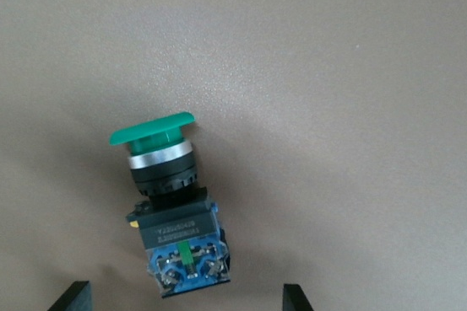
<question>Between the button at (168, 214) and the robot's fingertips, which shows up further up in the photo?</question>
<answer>the button at (168, 214)</answer>
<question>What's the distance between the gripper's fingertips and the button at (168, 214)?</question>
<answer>1.9 in</answer>
